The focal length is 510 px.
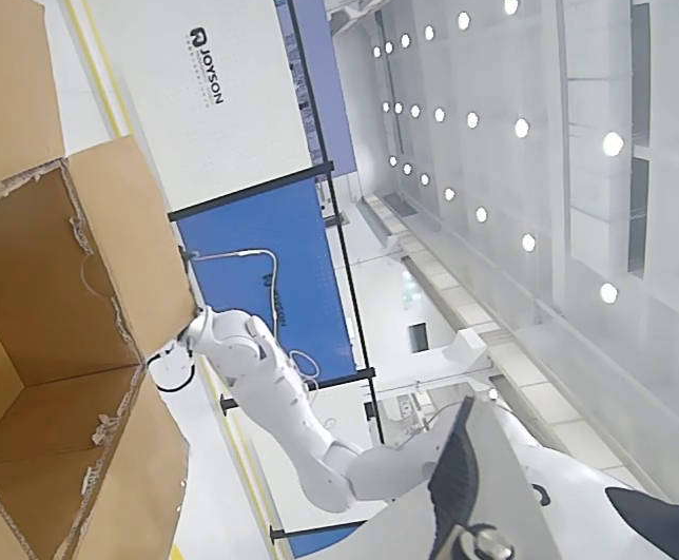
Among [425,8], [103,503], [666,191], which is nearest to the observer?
[103,503]

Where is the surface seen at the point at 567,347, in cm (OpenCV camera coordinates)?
(258.8, 79.9, 640.4)

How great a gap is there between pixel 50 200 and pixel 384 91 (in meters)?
7.804

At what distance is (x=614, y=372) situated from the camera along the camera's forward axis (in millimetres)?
5807

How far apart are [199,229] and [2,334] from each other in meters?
2.847

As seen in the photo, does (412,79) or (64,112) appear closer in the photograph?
(64,112)

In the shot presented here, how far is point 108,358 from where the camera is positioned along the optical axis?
0.521 m

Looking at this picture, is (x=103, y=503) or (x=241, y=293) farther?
(x=241, y=293)

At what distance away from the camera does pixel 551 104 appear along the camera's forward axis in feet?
19.995

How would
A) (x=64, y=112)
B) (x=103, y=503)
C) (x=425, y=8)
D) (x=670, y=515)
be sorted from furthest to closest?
(x=425, y=8), (x=64, y=112), (x=670, y=515), (x=103, y=503)

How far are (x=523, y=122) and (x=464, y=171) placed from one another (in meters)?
1.253

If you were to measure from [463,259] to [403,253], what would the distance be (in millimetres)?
831

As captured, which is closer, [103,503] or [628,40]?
[103,503]

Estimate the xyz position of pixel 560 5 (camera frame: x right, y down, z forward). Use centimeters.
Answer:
(207.3, -259.5, 584.4)

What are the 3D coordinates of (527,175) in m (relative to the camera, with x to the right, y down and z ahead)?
(2.101, -1.148, 6.669)

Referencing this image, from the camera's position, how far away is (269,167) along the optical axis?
10.363 ft

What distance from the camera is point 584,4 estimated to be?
18.344 ft

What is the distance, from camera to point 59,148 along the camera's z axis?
1.424 feet

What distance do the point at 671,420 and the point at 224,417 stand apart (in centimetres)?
418.8

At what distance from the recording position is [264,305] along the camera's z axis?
346.3 cm

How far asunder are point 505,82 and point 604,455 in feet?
13.857

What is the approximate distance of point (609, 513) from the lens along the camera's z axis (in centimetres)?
47.8

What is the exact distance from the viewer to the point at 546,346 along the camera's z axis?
6652 mm
